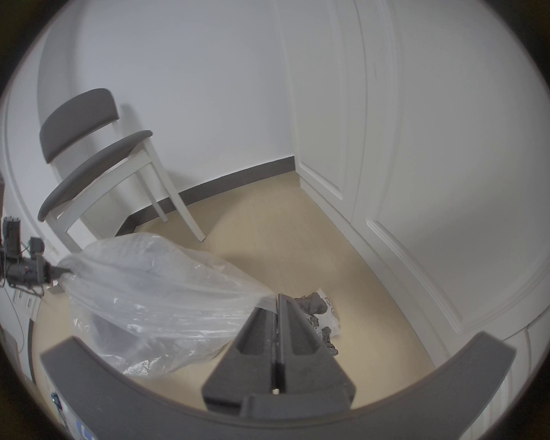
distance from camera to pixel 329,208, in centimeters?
About 50.6 cm.
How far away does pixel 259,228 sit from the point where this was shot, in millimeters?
The depth is 569 mm.
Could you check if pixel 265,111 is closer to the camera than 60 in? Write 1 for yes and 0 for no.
1
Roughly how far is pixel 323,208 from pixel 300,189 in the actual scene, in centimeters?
It comes to 20.2 cm.
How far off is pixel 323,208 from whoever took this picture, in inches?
Looks like 22.3 in.
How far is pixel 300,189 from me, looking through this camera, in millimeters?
725 mm.
